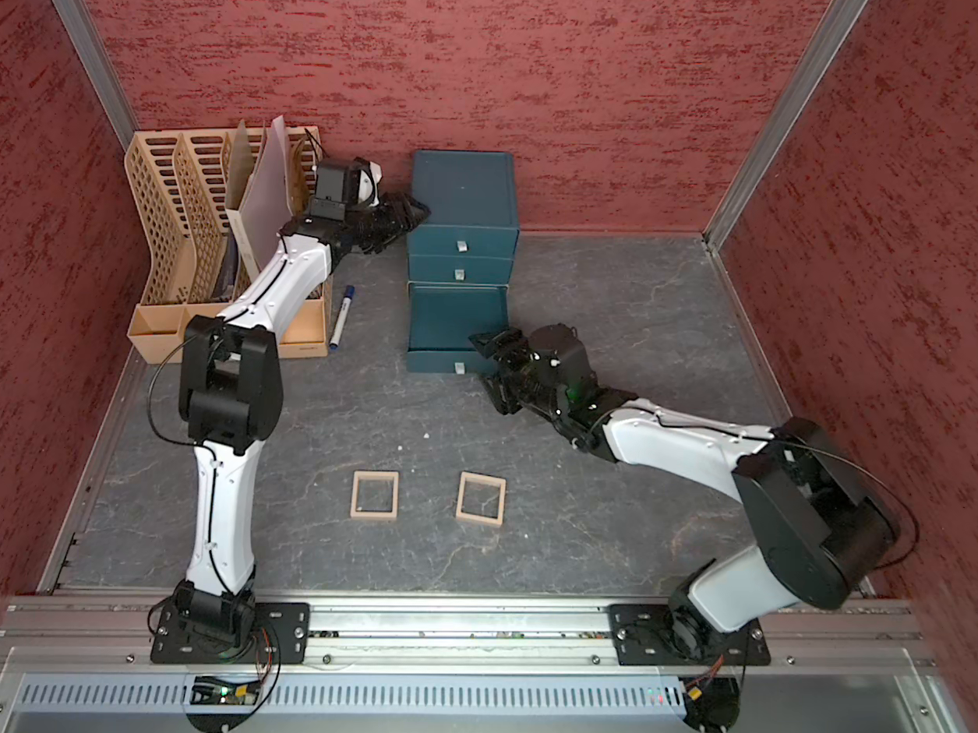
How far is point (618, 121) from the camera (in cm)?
105.5
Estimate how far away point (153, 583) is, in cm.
79.8
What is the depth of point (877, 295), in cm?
83.6
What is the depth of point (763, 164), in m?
1.101
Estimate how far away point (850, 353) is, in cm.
88.9
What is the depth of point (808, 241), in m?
0.986
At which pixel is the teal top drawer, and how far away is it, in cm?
(495, 241), 96.2 cm
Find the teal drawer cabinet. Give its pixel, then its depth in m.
(468, 234), 0.963 m
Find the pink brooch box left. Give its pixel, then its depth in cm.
(373, 494), 88.0 cm
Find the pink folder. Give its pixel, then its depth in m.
(267, 206), 0.930 m
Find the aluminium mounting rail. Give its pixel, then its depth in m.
(354, 638), 0.768 m
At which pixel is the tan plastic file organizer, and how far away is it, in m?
(179, 177), 0.991 m
